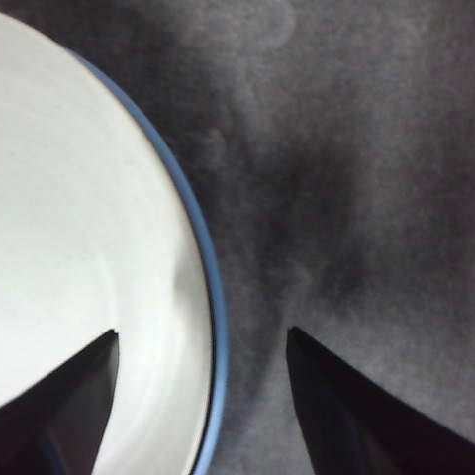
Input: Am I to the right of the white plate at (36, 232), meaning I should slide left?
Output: Yep
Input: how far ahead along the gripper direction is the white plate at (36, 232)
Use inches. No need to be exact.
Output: About 2 inches
